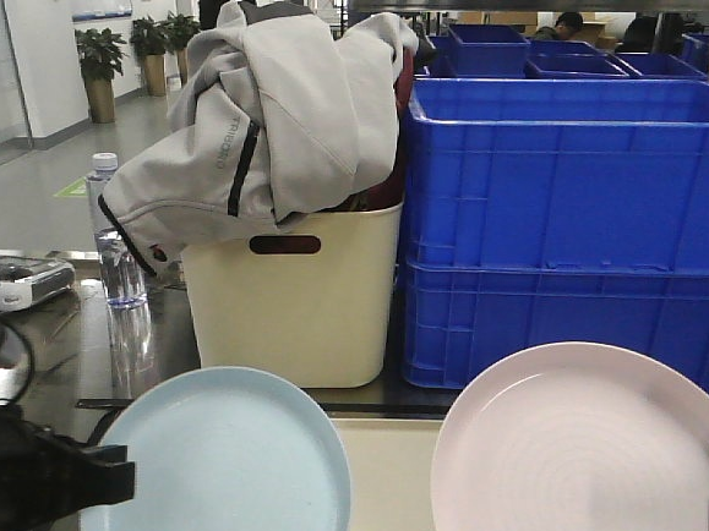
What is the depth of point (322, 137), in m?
0.527
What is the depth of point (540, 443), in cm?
37.9
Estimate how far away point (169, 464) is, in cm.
42.2
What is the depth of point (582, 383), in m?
0.391
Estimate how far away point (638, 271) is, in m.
0.653
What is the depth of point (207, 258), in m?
0.645
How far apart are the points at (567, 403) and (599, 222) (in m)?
0.318
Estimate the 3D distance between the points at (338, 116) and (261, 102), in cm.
7.1
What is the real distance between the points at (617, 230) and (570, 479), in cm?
36.5
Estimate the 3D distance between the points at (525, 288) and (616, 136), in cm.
18.0
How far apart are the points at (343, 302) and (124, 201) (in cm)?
25.6
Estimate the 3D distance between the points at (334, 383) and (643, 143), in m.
0.420
